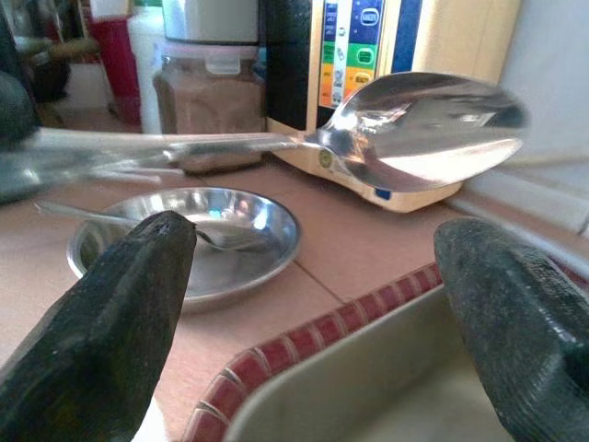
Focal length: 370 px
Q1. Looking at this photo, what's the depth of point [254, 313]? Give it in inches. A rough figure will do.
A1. Point [254, 313] lies at roughly 10 inches from the camera.

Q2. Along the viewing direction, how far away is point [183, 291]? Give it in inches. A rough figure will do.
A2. The camera sees point [183, 291] at a depth of 4 inches.

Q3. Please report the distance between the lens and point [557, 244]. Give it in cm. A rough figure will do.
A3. Relative to the camera, point [557, 244] sits at a depth of 33 centimetres.

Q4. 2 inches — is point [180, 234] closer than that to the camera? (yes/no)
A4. No.

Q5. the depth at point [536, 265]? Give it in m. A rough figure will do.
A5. Along the camera's viewing axis, point [536, 265] is 0.07 metres out.

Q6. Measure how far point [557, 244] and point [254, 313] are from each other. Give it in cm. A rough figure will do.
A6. Point [254, 313] lies at a distance from point [557, 244] of about 28 centimetres.

